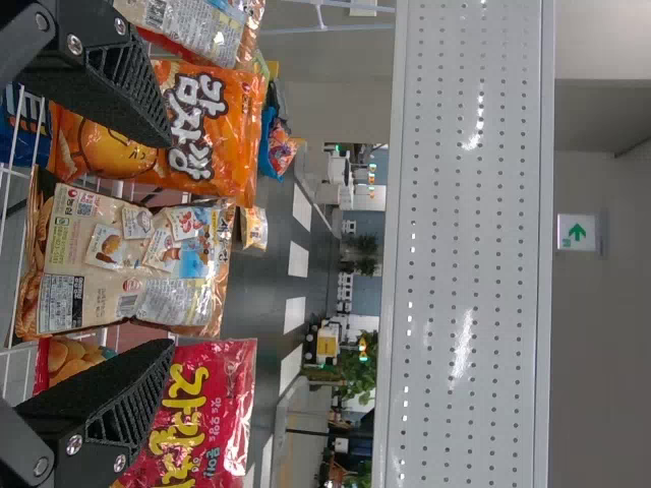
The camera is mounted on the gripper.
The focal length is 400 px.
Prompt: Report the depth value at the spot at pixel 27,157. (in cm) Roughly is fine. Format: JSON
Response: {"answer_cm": 44}

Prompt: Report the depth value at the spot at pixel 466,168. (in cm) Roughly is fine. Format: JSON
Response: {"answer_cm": 47}

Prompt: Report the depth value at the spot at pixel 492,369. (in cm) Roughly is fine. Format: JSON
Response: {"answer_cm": 44}

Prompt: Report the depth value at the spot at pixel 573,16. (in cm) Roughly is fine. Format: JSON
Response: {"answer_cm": 162}

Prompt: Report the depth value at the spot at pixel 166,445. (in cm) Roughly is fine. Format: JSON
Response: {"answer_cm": 40}

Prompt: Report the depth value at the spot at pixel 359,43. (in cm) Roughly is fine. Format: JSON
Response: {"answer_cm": 173}

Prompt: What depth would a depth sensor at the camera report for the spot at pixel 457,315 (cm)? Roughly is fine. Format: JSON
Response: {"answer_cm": 45}

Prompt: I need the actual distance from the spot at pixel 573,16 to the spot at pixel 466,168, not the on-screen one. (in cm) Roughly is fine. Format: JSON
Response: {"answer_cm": 165}

